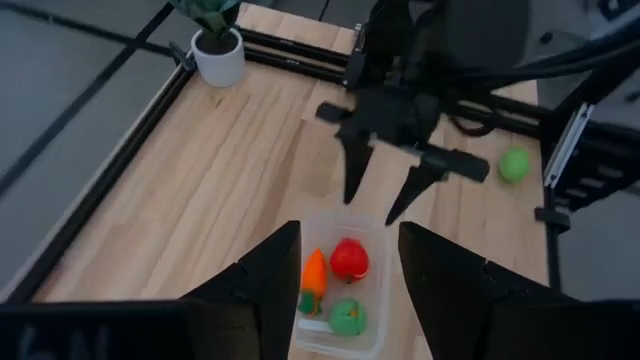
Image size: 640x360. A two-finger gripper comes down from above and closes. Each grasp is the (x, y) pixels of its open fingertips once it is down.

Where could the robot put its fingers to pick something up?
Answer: [[328, 248], [373, 276]]

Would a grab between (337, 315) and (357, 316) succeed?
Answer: No

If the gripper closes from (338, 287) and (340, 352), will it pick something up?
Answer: Yes

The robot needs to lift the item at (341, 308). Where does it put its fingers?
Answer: [[332, 297], [363, 342]]

